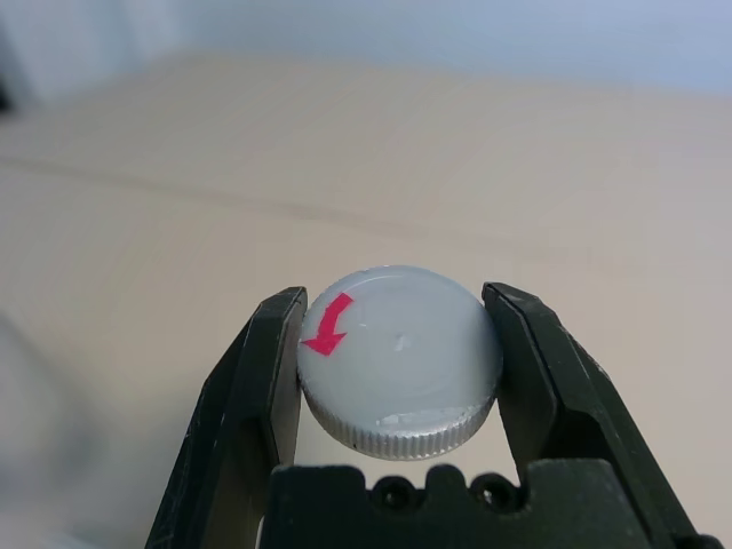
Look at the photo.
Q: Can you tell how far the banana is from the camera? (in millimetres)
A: This image doesn't seem to have a banana in it.
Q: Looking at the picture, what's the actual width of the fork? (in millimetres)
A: I'd need a view that shows the fork, and this one doesn't.
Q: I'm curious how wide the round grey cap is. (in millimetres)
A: 46mm or so.
